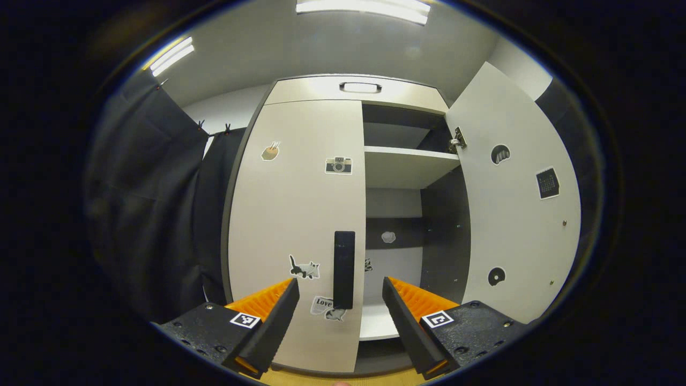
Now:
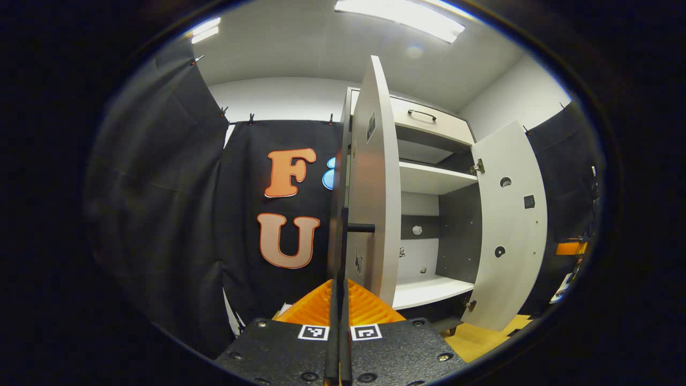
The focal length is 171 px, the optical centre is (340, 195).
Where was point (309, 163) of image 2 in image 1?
hidden
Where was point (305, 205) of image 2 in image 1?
hidden
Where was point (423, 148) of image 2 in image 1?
[383, 134]
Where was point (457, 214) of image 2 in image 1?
[438, 212]
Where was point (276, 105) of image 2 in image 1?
hidden
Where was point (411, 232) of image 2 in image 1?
[380, 240]
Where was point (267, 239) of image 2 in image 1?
hidden
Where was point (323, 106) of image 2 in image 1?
hidden
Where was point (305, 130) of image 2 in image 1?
hidden
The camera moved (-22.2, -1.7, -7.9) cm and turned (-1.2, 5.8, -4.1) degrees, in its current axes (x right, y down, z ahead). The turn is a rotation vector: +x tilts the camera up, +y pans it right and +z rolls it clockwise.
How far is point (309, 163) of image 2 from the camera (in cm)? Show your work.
Same point in image 1: hidden, so can't triangulate
Depth by eye ≈ 91.5 cm
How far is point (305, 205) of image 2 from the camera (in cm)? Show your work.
Same point in image 1: hidden, so can't triangulate
Depth by eye ≈ 86.5 cm
